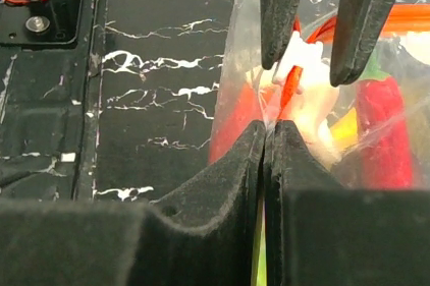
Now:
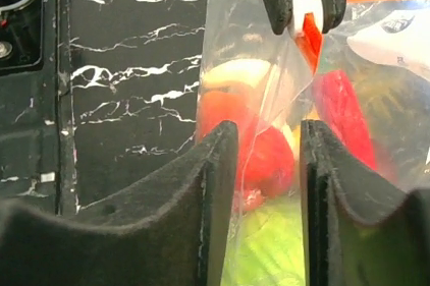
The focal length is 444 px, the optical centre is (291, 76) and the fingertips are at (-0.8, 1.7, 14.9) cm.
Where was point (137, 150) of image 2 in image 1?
[158, 141]
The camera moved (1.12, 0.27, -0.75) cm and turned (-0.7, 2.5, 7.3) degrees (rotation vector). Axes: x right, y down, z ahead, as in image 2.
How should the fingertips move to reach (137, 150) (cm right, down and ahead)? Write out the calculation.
Same point in image 1: (158, 141)
Lens distortion: small
Corrected for the turn = (158, 141) rotated by (0.7, -2.5, -7.3) degrees = (146, 154)
Parallax in x = 146 - 137 = 9 px, too small to triangulate
Depth by eye ≈ 38.2 cm
Right of the camera ≈ -13.4 cm
Down from the camera ≈ 6.4 cm
From the fingertips = (right, down, depth) - fingertips = (-13.4, 6.4, 38.2) - (-0.8, 1.7, 14.9) = (-12.6, 4.7, 23.3) cm
Would the fingertips close on that exact spot? no
